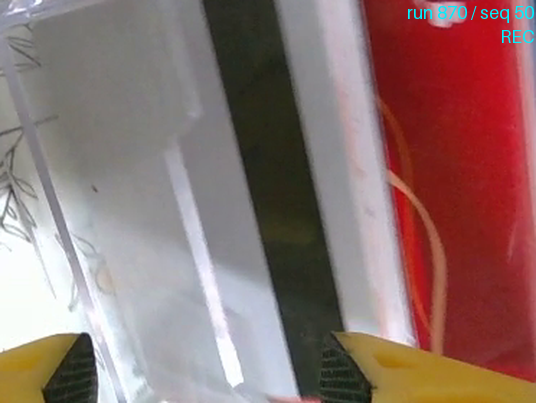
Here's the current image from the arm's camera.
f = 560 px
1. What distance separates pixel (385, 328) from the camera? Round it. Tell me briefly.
Measured from the camera, pixel (385, 328) is 11cm away.
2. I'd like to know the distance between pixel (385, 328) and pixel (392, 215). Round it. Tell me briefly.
Pixel (392, 215) lies at a distance from pixel (385, 328) of about 2cm.
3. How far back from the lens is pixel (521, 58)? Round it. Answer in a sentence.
As far as I can tell, pixel (521, 58) is 10cm from the camera.
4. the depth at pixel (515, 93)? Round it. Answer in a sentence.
The distance between the camera and pixel (515, 93) comes out to 10cm.
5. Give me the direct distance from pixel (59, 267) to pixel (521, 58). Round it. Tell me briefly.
The estimated distance from pixel (521, 58) to pixel (59, 267) is 10cm.
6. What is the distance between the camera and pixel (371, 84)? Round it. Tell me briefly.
The distance between the lens and pixel (371, 84) is 10cm.
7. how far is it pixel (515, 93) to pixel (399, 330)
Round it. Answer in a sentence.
A straight line from pixel (515, 93) to pixel (399, 330) would be 5cm long.
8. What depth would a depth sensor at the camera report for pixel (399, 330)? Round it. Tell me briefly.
In this image, the depth of pixel (399, 330) is roughly 11cm.
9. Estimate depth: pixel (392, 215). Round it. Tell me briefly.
The depth of pixel (392, 215) is 11cm.
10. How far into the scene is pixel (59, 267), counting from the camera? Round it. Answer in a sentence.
Seen from the camera, pixel (59, 267) lies at a depth of 12cm.
